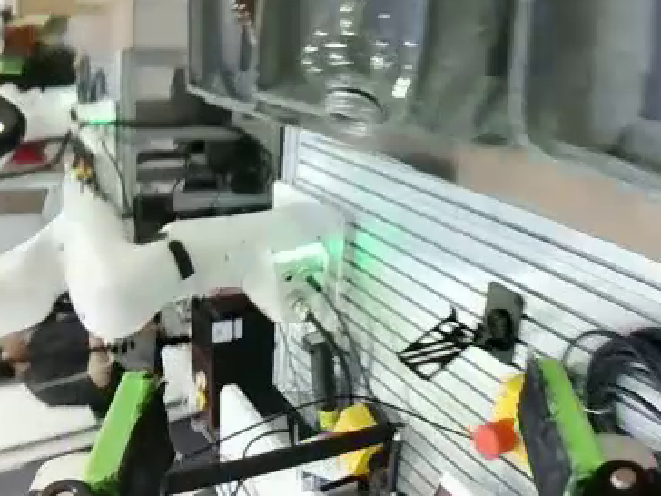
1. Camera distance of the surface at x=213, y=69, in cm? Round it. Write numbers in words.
ninety-one centimetres
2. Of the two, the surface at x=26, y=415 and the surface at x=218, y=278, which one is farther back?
the surface at x=26, y=415
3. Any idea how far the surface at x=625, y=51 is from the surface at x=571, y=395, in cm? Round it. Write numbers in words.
thirty-two centimetres
